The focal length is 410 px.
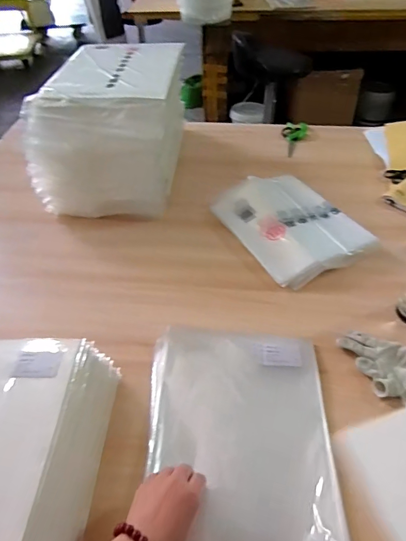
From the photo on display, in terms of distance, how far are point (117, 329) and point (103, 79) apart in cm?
56.3

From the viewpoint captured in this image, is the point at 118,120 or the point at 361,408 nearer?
the point at 361,408

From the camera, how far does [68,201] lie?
0.940 meters

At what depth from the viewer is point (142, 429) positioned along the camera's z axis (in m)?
0.581

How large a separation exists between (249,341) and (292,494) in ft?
0.751

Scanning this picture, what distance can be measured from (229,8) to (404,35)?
899 mm

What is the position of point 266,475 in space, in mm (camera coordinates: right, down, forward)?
(82, 265, 526)

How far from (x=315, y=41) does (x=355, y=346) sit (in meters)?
2.160

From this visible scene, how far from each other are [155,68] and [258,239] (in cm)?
46.1

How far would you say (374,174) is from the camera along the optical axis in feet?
3.419

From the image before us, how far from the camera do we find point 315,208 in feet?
2.961

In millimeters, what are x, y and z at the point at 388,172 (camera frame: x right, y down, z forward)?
(467, -246, 1039)

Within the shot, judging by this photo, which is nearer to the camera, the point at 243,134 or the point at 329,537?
the point at 329,537

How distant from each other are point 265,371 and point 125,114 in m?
0.569

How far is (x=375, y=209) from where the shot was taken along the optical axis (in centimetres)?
93.9

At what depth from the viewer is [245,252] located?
0.832 meters

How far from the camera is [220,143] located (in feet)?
3.857

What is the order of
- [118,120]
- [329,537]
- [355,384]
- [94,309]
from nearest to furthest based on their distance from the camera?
[329,537] < [355,384] < [94,309] < [118,120]

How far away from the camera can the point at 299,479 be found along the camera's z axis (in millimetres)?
512

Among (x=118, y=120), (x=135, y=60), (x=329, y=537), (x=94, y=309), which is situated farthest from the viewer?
(x=135, y=60)

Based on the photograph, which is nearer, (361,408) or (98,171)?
(361,408)

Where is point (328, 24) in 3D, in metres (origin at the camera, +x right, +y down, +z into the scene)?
(0.658, -1.291, 2.190)

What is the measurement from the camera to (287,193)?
935 mm
